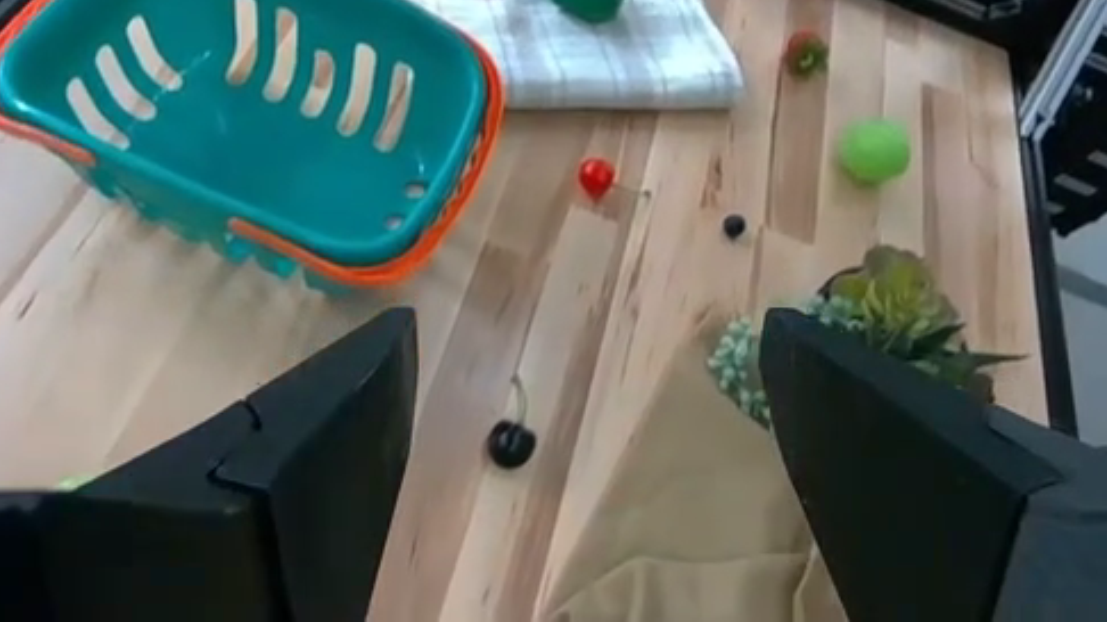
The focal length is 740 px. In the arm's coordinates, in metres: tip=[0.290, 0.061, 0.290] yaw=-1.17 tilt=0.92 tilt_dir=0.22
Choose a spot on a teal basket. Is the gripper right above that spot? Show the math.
Teal basket: at (267, 94)
Going straight down, the gripper lands at: (417, 576)
Offset right in the image: about -0.123 m
Offset up in the image: about 0.278 m
Image right, in the arm's axes = (cos(yaw), sin(yaw)) = (cos(-1.17), sin(-1.17)) = (0.390, -0.921)
Image up, in the arm's axes = (-sin(yaw), cos(yaw)) = (0.921, 0.390)
Move = offset right * image right + offset up * image up = -0.123 * (0.390, -0.921) + 0.278 * (0.921, 0.390) = (0.208, 0.222) m
Goal = tip + move = (0.290, 0.061) + (0.208, 0.222) = (0.498, 0.283) m
Distance to move = sqrt(0.208^2 + 0.222^2) = 0.304 m
Lined up (within 0.02 m)? 0.304 >= 0.02, so no
